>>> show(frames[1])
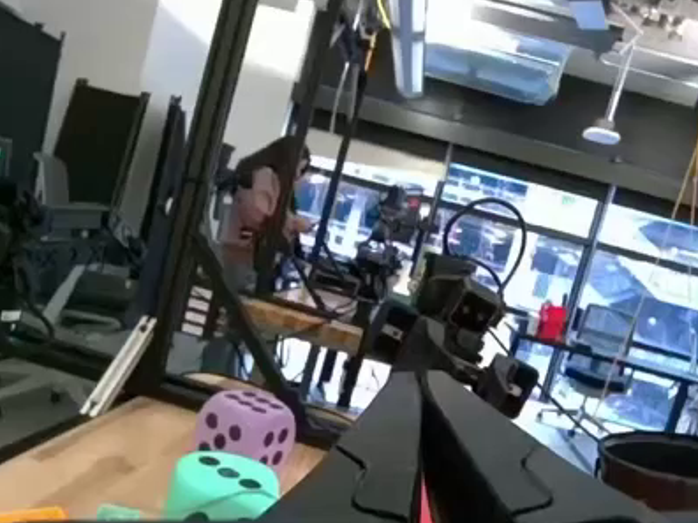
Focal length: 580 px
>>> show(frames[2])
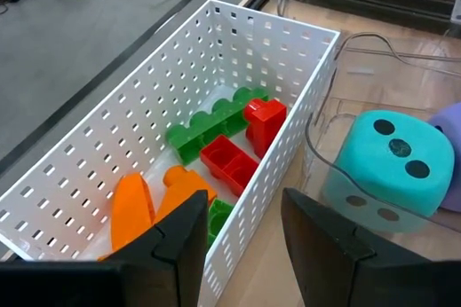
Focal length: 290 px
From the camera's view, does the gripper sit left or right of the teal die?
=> left
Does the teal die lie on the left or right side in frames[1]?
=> left
